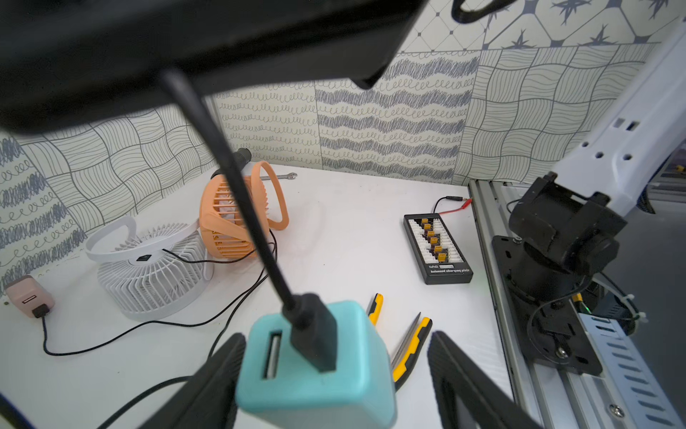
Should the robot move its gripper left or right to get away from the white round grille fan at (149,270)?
right
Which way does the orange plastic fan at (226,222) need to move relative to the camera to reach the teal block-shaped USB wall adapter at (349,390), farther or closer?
closer
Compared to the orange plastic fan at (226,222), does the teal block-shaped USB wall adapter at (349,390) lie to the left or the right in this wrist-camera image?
right
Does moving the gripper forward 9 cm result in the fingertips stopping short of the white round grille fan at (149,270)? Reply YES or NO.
YES
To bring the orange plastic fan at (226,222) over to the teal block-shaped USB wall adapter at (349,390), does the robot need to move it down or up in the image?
down
